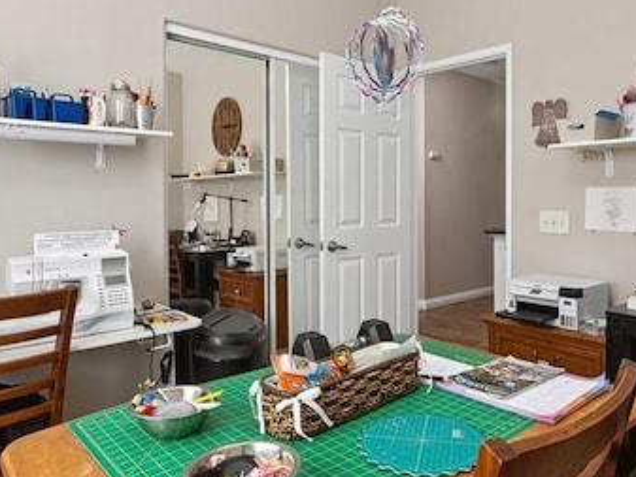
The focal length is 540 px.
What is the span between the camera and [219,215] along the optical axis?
5.05 m

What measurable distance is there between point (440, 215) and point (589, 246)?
3.16 metres

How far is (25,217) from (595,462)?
2.30 meters

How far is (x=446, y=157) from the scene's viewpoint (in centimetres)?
589

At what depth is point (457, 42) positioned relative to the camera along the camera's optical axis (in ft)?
10.8

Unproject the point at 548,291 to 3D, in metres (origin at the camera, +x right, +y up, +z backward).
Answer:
(1.13, -0.25, -2.54)

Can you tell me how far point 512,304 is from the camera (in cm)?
275

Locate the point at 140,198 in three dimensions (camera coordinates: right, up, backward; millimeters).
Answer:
(-829, 199, -2663)

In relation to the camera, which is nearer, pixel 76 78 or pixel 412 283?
pixel 76 78

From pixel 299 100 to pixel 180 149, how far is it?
2.38 m

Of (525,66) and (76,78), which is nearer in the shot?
(76,78)

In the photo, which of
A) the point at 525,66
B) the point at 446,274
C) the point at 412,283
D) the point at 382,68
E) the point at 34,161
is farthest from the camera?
the point at 446,274

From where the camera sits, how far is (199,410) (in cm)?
119

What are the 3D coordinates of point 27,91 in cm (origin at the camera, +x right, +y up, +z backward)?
(-112, 58, -219)

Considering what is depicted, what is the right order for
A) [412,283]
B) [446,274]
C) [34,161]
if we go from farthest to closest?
[446,274], [412,283], [34,161]

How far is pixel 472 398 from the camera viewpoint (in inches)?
50.5

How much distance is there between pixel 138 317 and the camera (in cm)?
238

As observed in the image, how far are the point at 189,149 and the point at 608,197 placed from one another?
156 inches

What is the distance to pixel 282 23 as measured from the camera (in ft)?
10.2

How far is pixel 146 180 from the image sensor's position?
2.67m

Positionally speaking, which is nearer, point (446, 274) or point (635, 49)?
point (635, 49)

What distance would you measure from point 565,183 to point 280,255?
1.99 metres

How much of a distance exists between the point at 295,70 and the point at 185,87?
244 centimetres
